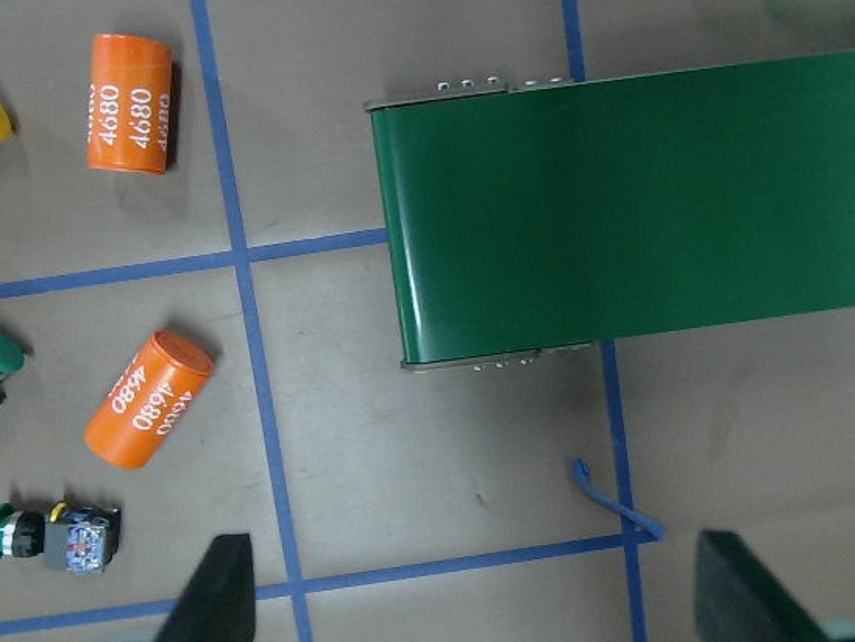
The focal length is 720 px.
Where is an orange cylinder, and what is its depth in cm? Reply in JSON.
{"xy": [153, 394], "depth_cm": 45.0}
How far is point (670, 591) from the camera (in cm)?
52.3
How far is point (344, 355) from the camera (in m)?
0.496
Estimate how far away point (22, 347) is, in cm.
48.9
